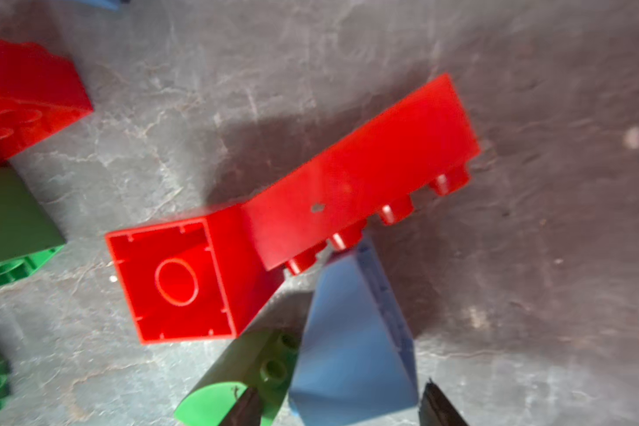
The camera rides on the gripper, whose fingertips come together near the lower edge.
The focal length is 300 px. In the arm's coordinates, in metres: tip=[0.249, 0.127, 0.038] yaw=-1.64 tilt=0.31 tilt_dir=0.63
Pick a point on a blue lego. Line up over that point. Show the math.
Blue lego: pixel (353, 383)
Where the gripper would land: (334, 405)
Offset right in the picture: about 0.006 m
Offset up in the picture: about 0.010 m
Picture right, in the arm's axes = (cos(yaw), sin(yaw)) = (cos(-1.64), sin(-1.64)) = (-0.069, -0.998)
Picture up, in the arm's axes = (-sin(yaw), cos(yaw)) = (0.998, -0.069)
Move = offset right * picture right + offset up * picture up = 0.006 * (-0.069, -0.998) + 0.010 * (0.998, -0.069) = (0.010, -0.007) m
Goal = tip + move = (0.249, 0.127) + (0.010, -0.007) = (0.259, 0.120) m
Distance to move = sqrt(0.010^2 + (-0.007)^2) = 0.012 m
Lined up to begin with (within 0.02 m)? 0.012 < 0.02, so yes
